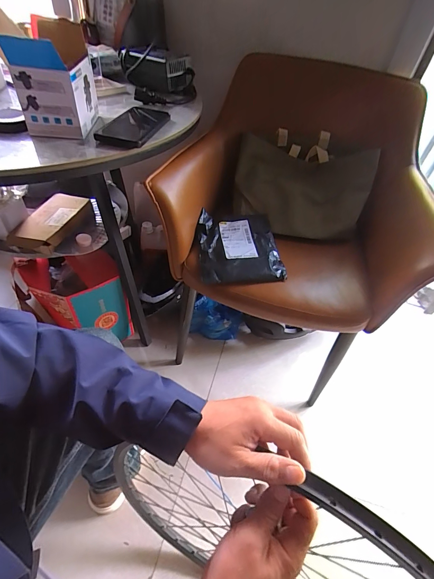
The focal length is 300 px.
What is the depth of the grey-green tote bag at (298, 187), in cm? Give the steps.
Edge pixels: (234, 176), (370, 192)
Actual size ~ 35.9 cm
Apparent size = sqrt((370 - 234)**2 + (192 - 176)**2) = 137 px
Depth = focal length * actual size / apparent size = 300 * 35.9 / 137 = 78.6 cm
